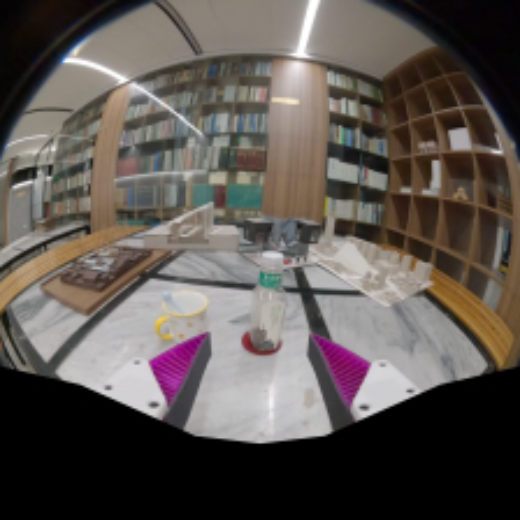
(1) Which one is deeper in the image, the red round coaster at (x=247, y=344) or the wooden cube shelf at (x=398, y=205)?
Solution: the wooden cube shelf
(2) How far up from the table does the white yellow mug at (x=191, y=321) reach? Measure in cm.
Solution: approx. 9.0 centimeters
